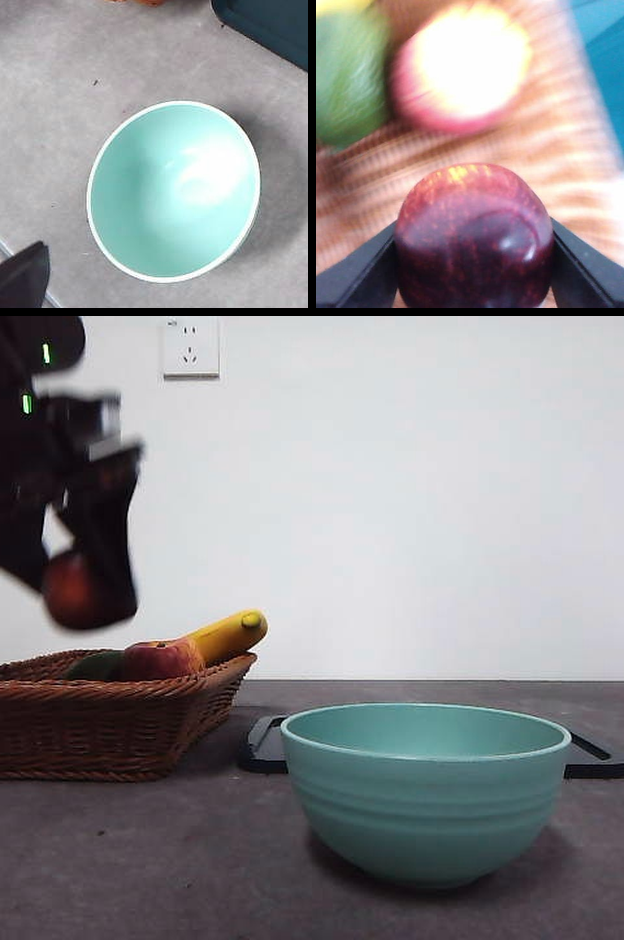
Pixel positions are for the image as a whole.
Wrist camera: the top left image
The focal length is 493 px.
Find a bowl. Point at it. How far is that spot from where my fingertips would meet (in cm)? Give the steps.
Where the fingertips would meet: pixel (204, 256), depth ≈ 12.3 cm
Bowl: pixel (172, 190), depth ≈ 37.4 cm
Forward = object depth − fingertip depth = 37.4 − 12.3 = 25.1 cm
Right of the fingertips ≈ -2.2 cm
Down from the fingertips ≈ 1.0 cm
Straight-line distance = √(forward² + right² + down²) = √(25.1² + (-2.2)² + 1.0²) = 25.2 cm
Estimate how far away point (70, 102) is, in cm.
43.7
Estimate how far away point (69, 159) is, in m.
0.417
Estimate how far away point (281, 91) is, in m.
0.377
